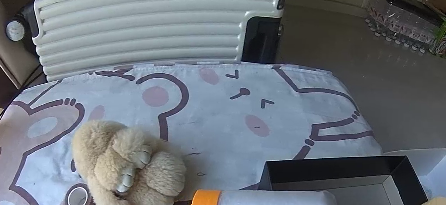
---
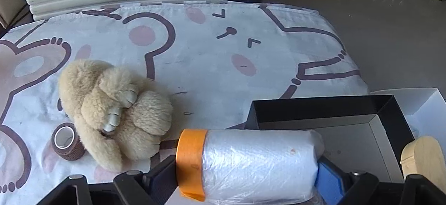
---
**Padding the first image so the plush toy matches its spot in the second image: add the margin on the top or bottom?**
Bottom.

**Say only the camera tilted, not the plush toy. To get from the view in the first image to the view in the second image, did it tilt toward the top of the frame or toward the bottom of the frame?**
Toward the bottom of the frame.

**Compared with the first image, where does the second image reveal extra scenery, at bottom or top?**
Bottom.

